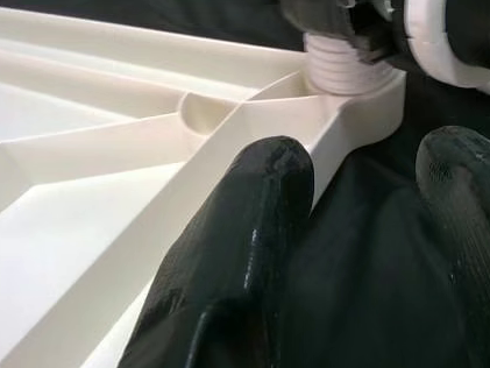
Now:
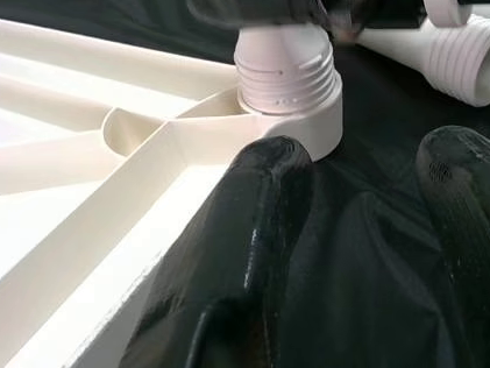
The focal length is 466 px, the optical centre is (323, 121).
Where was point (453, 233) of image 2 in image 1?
on the gripper
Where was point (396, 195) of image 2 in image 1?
hidden
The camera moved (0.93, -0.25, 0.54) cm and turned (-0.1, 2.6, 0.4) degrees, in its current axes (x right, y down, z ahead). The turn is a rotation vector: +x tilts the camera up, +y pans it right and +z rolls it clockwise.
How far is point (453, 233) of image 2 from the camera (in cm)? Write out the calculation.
Same point in image 1: it moves with the camera, so can't triangulate
Depth ≈ 8.0 cm
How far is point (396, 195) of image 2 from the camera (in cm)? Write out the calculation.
Same point in image 1: hidden, so can't triangulate
Depth ≈ 24.5 cm
